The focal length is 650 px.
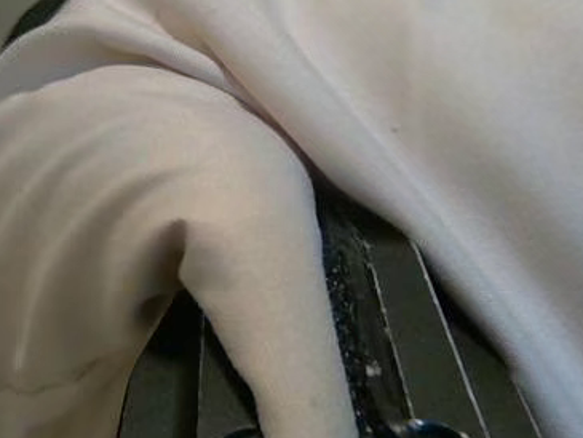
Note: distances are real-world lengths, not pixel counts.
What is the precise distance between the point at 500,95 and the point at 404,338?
0.127 feet

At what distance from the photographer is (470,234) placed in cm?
7.7

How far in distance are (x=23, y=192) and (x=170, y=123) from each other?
0.028 m

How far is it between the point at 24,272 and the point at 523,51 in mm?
77

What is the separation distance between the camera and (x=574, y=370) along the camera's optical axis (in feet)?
0.227

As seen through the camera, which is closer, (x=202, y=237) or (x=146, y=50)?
(x=202, y=237)

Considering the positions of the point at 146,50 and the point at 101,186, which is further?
the point at 146,50

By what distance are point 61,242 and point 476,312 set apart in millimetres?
51

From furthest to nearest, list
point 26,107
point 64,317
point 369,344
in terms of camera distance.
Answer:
point 26,107 > point 64,317 > point 369,344

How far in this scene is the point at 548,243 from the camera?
7.4 centimetres

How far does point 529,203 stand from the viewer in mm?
77

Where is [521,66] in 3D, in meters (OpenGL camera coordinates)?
(0.031, 0.021, -0.089)

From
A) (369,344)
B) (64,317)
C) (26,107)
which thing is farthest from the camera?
(26,107)

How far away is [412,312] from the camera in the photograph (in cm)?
6.5

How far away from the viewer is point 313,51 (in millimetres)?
102

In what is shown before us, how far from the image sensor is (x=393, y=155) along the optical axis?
0.083 metres

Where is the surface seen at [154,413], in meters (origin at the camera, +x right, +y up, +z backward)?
(-0.013, -0.018, -0.062)

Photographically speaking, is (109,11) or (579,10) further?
(109,11)

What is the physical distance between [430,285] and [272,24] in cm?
5.3

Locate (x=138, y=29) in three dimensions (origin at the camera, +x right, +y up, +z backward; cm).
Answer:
(-2.7, 3.3, -10.9)

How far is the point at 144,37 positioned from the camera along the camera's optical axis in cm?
10.7

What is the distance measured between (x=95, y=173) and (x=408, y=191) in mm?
40

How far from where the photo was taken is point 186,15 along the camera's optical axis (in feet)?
0.355
